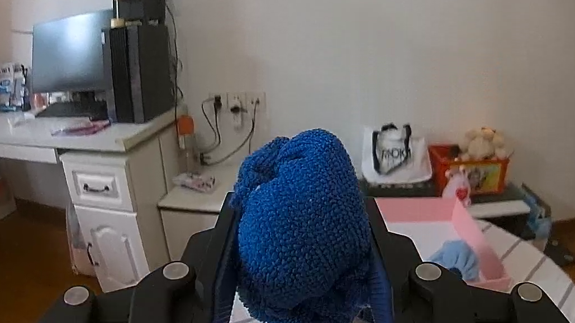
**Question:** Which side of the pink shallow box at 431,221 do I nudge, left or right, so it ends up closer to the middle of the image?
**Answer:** Right

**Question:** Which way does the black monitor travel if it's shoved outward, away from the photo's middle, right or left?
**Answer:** Left

